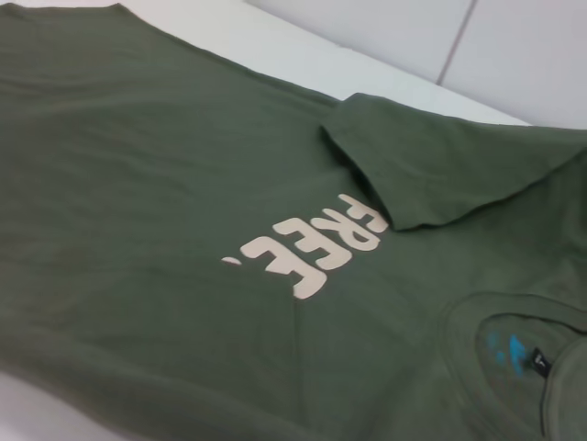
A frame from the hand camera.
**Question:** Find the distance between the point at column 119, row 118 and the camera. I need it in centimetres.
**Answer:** The camera is 47.8 cm from the point at column 119, row 118.

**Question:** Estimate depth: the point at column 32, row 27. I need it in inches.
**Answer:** Roughly 24.4 in.

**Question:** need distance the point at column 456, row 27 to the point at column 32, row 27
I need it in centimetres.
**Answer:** Somewhere around 60.0 cm.

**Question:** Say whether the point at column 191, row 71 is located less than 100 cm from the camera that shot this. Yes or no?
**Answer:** Yes

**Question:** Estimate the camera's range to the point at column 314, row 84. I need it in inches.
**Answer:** It's about 28.4 in away.

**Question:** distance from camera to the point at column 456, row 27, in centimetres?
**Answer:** Roughly 86.8 cm from the viewpoint.

